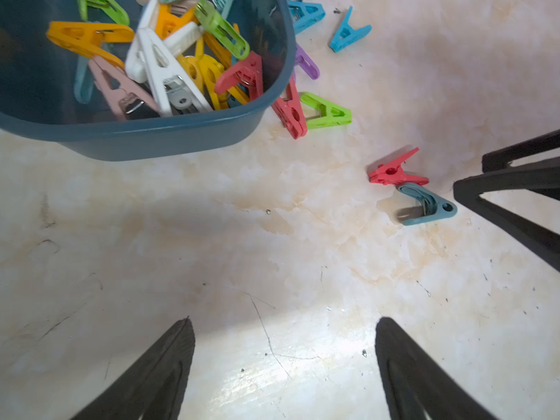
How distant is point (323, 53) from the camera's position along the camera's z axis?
8.68 inches

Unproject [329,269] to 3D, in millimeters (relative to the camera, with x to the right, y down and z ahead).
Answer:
(39, 44, 187)

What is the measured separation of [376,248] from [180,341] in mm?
164

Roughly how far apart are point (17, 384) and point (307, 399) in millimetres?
172

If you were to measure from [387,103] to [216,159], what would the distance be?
173 mm

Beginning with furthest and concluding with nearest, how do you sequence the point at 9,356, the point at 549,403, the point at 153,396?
1. the point at 549,403
2. the point at 9,356
3. the point at 153,396

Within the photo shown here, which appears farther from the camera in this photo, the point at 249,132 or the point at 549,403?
the point at 549,403

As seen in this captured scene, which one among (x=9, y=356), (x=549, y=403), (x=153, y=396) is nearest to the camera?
(x=153, y=396)

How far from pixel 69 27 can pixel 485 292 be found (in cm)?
37.9

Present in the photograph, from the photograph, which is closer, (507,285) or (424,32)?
(507,285)

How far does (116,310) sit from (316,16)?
0.276m

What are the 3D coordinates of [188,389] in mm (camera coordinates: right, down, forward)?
(-58, 106, 152)

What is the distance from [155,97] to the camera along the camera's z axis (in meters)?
0.144

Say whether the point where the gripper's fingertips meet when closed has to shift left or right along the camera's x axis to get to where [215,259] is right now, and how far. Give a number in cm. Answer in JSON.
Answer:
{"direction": "left", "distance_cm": 4.6}

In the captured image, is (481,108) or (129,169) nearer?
(129,169)

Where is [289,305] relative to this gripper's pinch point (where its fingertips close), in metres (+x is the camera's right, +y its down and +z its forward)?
(0.007, 0.018, 0.078)

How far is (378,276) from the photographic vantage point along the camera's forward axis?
0.196 metres

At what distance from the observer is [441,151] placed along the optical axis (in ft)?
0.772

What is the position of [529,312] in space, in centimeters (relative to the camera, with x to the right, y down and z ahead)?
(24.0, 9.2, 22.8)

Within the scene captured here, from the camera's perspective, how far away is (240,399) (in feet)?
0.518

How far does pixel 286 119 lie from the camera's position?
0.192 meters

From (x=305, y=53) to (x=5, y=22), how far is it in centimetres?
19.3

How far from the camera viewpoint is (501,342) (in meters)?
0.214

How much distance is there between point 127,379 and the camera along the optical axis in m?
0.066

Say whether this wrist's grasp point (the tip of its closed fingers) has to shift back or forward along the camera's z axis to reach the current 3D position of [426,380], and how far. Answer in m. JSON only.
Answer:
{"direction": "back", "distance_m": 0.031}

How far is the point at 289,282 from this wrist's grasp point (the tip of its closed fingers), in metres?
0.082

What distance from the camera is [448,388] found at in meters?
0.063
